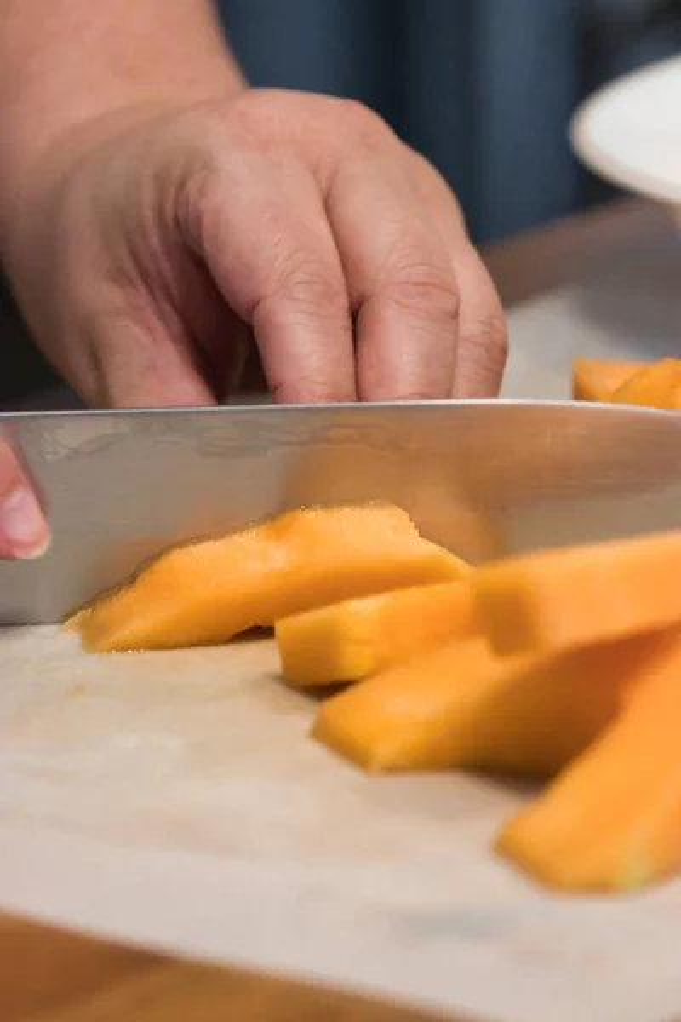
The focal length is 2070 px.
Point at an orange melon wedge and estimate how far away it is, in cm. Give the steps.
Pixel: (264, 579)
Opposite edges: (70, 627), (441, 549)
Span in pixels = √((441 − 70)² + (627 − 549)²) = 379 px
Actual span ≈ 7.6 cm
Depth = focal length × actual span / span in pixels = 2070 × 7.6 / 379 = 41.5 cm
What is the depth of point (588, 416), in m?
0.421
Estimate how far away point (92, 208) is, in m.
0.492
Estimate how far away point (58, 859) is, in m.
0.353
